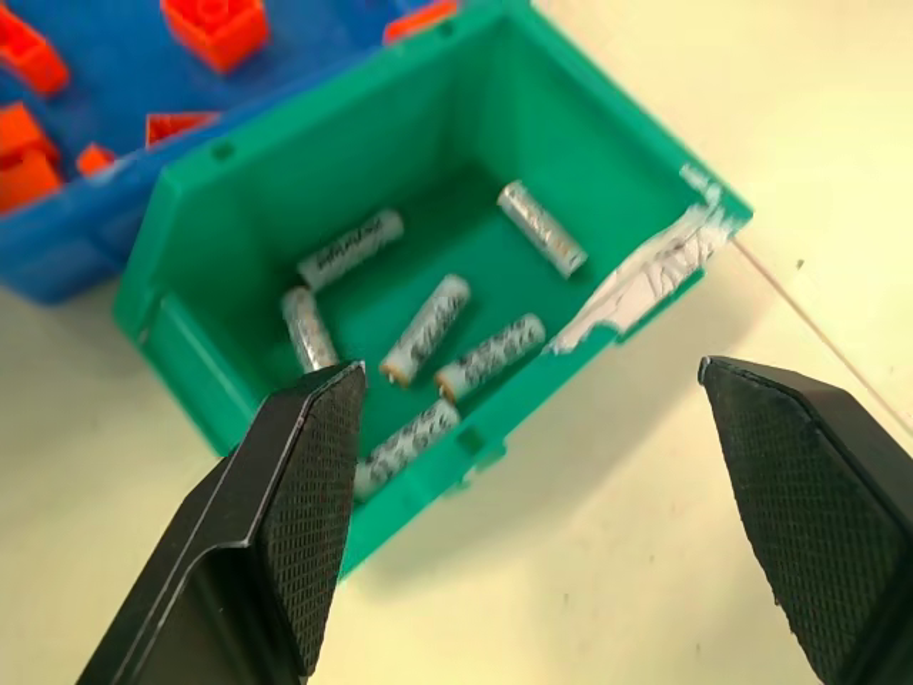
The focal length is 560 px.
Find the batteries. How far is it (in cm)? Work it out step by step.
Location: (424, 326)
Edges: (391, 379), (463, 280)
Size in the image = sqrt((463 - 391)**2 + (379 - 280)**2) = 122 px
Real size ~ 5.2 cm
Distance = focal length * real size / size in the image = 560 * 5.2 / 122 = 23.9 cm
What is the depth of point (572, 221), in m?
0.245
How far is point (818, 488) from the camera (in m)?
0.068
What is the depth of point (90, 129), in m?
0.242
